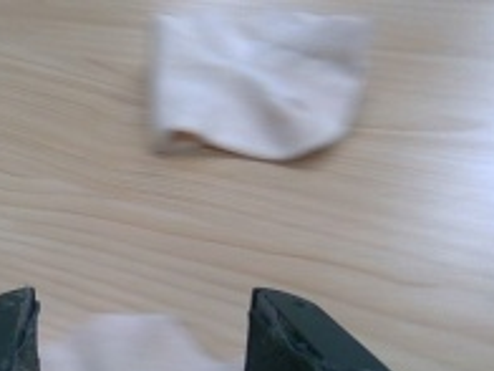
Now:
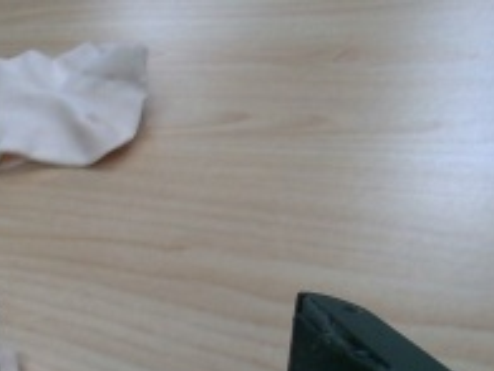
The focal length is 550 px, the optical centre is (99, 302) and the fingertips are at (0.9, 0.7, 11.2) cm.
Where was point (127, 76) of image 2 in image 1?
[336, 58]
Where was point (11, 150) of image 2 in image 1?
[187, 128]
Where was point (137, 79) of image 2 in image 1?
[349, 62]
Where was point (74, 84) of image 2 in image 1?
[261, 58]
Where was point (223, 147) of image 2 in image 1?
[459, 160]
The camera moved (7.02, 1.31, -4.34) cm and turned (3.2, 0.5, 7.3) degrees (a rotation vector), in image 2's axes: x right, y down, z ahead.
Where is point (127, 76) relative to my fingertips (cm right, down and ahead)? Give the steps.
Match in image 1: (336, 58)
Lens distortion: small
Corrected for the turn = (336, 58) rotated by (-3.2, -0.5, -7.3) degrees = (295, 68)
Disparity in x = 295 - 127 = 168 px
Pixels from centre = 295 - 99 = 196 px
Depth = (focal length × move right - pixels from centre × move ahead) / disparity = (550 × 7.02 - 196 × (-4.34)) / 168 = (3861 - (-850.64)) / 168 = 4711.64 / 168 = 28.0 cm
Right of the camera = (x - centre x) × depth / focal length = (127 - 99) × 28.0 / 550 = 1.4 cm
Down from the camera = (y - centre y) × depth / focal length = (76 - 302) × 28.0 / 550 = -11.5 cm
Offset = (right, down, depth) - fingertips = (1.4, -11.5, 28.0) - (0.9, 0.7, 11.2) = (0.5, -12.2, 16.8) cm
Would the fingertips close on that exact spot? no
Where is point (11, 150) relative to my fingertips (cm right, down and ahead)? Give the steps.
Match in image 1: (187, 128)
Lens distortion: small
Corrected for the turn = (187, 128) rotated by (-3.2, -0.5, -7.3) degrees = (160, 152)
Disparity in x = 160 - 11 = 149 px
Pixels from centre = 160 - 99 = 61 px
Depth = (focal length × move right - pixels from centre × move ahead) / disparity = (550 × 7.02 - 61 × (-4.34)) / 149 = (3861 - (-264.74)) / 149 = 4125.74 / 149 = 27.7 cm
Right of the camera = (x - centre x) × depth / focal length = (11 - 99) × 27.7 / 550 = -4.4 cm
Down from the camera = (y - centre y) × depth / focal length = (150 - 302) × 27.7 / 550 = -7.7 cm
Offset = (right, down, depth) - fingertips = (-4.4, -7.7, 27.7) - (0.9, 0.7, 11.2) = (-5.3, -8.4, 16.5) cm
Would the fingertips close on that exact spot? no
